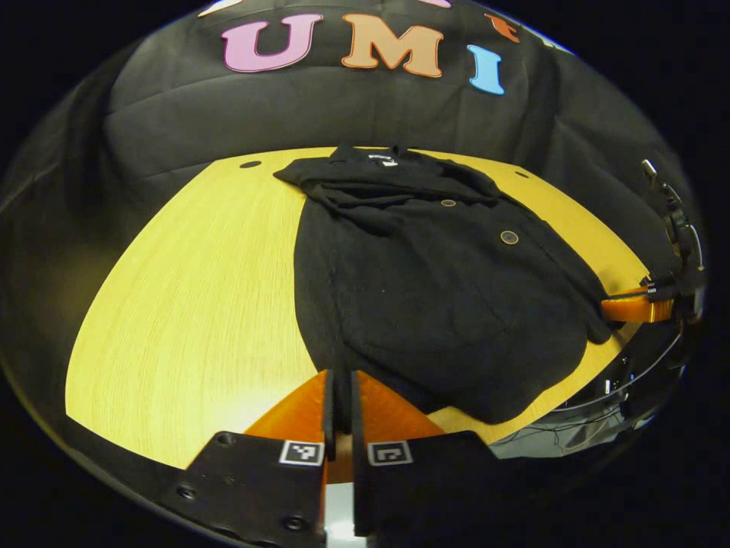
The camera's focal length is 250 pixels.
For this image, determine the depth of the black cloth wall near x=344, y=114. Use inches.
~22.1 in
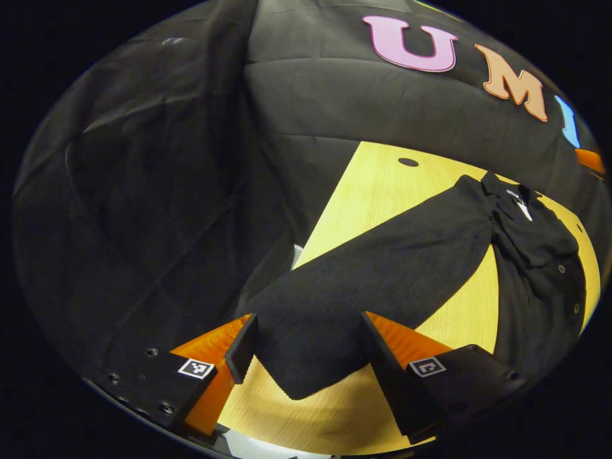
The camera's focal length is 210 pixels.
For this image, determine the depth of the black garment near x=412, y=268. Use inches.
~7.4 in
